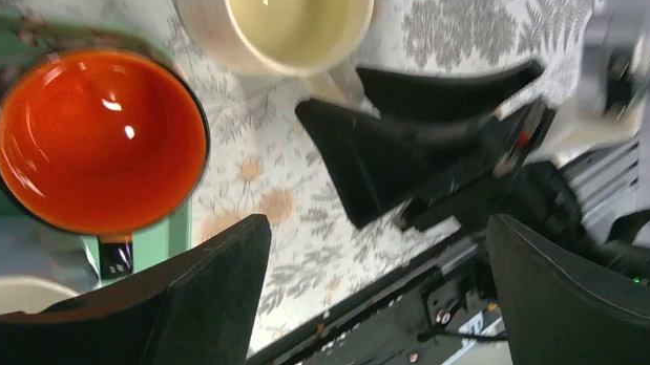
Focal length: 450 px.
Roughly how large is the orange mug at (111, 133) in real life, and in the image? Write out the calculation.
Real span ≈ 8.7 cm
Edges: (37, 217), (168, 69)
Span in the image = √((168 − 37)² + (217 − 69)²) = 198 px
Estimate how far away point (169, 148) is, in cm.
27.1
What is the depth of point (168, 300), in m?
0.08
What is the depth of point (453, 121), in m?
0.29
